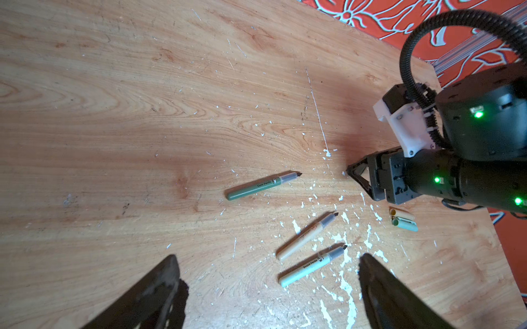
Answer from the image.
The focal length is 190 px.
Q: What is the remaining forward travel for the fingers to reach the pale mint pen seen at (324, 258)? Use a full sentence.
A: Looking down the gripper's axis, the fingertips are behind the pale mint pen seen at (324, 258) by 0.115 m.
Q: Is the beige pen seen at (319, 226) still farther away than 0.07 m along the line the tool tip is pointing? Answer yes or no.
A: yes
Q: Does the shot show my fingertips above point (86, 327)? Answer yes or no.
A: Yes.
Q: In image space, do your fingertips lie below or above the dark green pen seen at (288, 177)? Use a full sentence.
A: In the picture, the fingertips are below the dark green pen seen at (288, 177).
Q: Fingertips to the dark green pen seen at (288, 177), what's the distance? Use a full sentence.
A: The separation between the fingertips and the dark green pen seen at (288, 177) measures 0.191 m.
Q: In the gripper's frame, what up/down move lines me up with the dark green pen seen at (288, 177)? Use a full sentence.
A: The gripper's vertical error to the dark green pen seen at (288, 177), expressed in its own frame, is 0.063 m down.
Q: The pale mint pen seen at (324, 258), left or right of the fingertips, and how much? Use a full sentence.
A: Centering the tool tip on the pale mint pen seen at (324, 258) calls for a sideways translation of 0.084 m right.
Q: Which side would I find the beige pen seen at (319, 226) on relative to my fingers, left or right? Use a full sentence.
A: Compared with the jaws, the beige pen seen at (319, 226) is off to the right.
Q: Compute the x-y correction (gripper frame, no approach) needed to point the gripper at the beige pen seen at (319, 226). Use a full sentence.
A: Aligning the claw with the beige pen seen at (319, 226) in the gripper's frame takes 0.079 m right and 0.122 m down.
